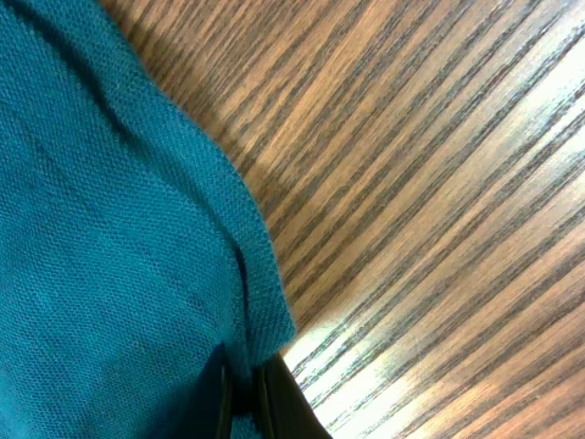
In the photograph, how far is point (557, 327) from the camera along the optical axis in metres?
0.09

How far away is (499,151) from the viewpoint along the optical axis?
0.268 feet

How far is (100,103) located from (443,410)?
0.11 m

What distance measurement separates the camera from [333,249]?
0.09 meters

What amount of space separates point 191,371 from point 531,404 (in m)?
0.08

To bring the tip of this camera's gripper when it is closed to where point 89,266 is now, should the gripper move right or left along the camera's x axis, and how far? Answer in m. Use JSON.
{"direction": "left", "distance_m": 0.039}

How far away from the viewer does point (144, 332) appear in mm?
94

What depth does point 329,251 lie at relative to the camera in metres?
0.09

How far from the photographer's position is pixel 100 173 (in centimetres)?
8.2

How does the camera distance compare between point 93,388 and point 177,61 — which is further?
point 93,388

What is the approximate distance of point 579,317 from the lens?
93 millimetres

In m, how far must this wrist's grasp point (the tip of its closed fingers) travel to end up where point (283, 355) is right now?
0.009

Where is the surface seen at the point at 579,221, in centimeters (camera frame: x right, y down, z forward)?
(5.8, 0.0, 8.6)

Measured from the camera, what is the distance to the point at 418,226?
0.286 feet

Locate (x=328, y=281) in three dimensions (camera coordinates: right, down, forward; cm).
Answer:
(0.8, 1.4, 9.2)

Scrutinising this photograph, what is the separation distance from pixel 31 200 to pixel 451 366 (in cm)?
10.7

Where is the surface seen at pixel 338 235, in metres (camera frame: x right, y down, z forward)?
(0.010, 0.004, 0.088)

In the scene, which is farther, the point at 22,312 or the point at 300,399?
the point at 22,312

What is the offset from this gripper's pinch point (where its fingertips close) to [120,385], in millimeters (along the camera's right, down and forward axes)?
(-36, 10, 7)

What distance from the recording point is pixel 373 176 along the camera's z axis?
3.30 inches

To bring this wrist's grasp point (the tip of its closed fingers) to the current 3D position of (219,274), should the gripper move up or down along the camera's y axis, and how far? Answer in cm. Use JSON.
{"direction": "up", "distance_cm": 2.2}

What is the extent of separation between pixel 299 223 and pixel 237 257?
16mm

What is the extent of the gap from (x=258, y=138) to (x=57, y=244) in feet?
0.18

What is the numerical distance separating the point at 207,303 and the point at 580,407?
0.09m
